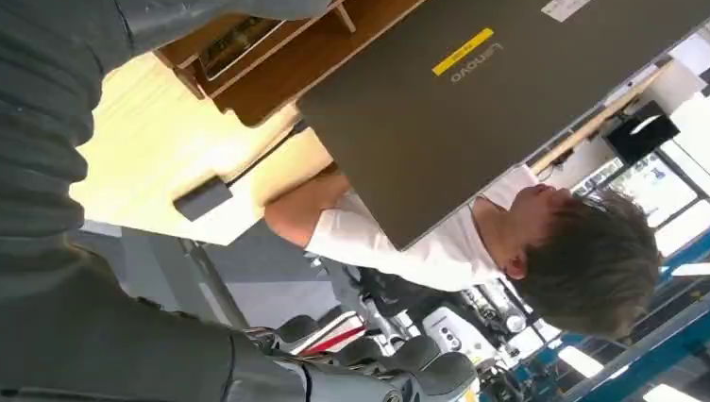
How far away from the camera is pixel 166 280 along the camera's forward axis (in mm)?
1538

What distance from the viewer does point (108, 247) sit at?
1685mm

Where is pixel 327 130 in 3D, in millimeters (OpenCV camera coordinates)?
(-31, -79, 465)

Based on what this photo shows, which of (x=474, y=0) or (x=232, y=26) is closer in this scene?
(x=232, y=26)

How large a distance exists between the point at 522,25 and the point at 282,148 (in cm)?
34.4

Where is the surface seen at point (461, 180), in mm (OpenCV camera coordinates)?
(97, -18, 371)

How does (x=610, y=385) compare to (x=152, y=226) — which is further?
(x=610, y=385)

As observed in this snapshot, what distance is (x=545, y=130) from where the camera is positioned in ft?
1.182

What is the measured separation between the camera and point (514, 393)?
176.2 centimetres

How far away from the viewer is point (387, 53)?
476mm

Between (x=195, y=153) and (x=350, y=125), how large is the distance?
18.9cm

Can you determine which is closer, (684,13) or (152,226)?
(684,13)

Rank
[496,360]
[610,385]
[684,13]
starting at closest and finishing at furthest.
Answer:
[684,13], [496,360], [610,385]

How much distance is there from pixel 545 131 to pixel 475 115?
0.218 ft

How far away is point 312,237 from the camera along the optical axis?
2.160 ft

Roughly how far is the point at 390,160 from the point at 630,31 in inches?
9.82

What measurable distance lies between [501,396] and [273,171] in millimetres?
1664

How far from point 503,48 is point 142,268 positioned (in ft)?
5.189

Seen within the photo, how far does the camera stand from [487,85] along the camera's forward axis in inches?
15.90

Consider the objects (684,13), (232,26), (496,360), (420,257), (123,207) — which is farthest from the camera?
(496,360)

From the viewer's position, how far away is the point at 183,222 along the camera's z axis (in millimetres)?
589

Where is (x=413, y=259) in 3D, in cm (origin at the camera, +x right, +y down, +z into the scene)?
(9.6, 9.7, 67.0)

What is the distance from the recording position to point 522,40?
1.348ft
